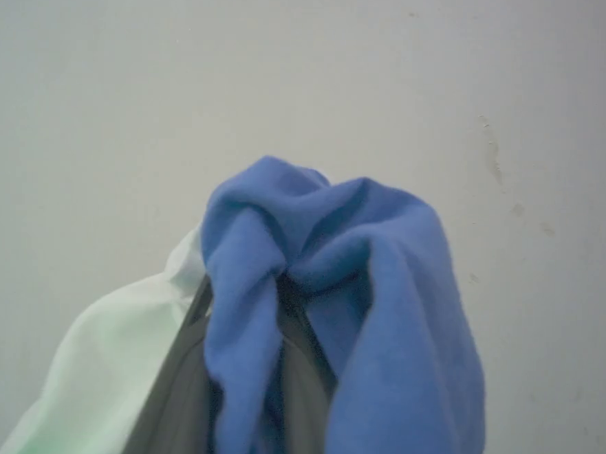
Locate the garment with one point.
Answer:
[361,294]

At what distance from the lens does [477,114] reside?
18.01 inches

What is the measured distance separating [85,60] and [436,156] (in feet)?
1.467

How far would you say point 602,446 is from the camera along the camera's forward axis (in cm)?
46.4

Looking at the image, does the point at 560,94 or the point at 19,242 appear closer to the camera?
the point at 19,242

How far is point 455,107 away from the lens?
455 millimetres

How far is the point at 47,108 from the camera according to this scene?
0.376 metres

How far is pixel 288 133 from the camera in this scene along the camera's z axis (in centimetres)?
43.0

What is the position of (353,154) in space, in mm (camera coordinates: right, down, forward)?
(62, -92, 442)

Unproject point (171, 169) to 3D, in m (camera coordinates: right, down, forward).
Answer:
(-0.167, -0.072, 0.413)

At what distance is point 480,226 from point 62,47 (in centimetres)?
55.6

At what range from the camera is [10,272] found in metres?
0.391

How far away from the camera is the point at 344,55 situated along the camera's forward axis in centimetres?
42.4

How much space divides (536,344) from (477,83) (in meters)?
0.336

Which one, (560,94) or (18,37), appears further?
(560,94)

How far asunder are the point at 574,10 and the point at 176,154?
524 mm

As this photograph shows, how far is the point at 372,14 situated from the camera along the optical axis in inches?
16.35
